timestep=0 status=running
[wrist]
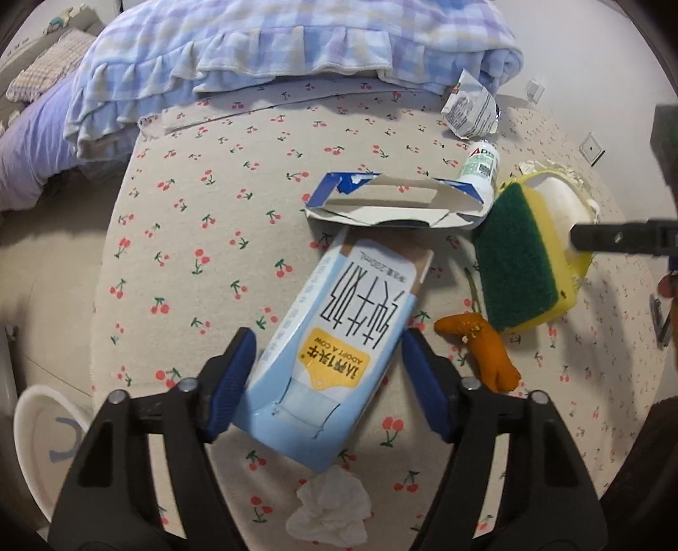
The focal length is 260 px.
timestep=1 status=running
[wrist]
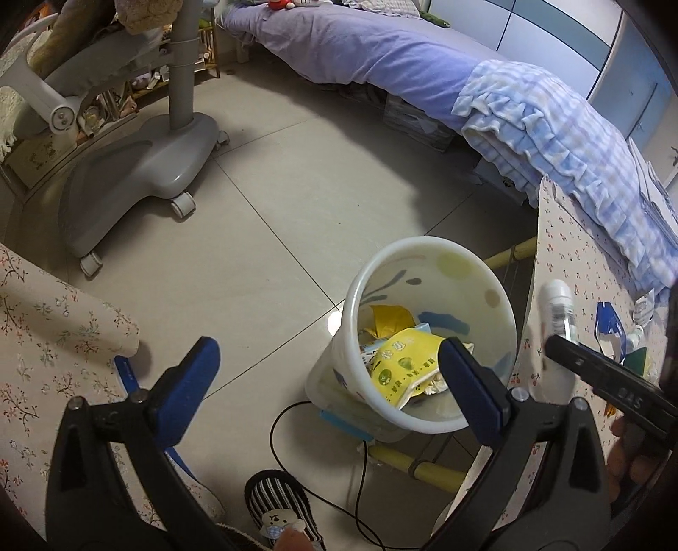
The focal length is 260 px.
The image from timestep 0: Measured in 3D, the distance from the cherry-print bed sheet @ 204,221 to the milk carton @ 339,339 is 131 mm.
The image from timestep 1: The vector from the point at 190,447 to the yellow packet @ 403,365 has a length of 437 mm.
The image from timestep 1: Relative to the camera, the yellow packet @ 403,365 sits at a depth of 244 mm.
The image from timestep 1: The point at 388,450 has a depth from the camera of 351 mm.
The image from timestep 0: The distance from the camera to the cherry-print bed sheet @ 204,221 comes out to 171 mm.
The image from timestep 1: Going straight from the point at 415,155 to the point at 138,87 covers 1334 mm.
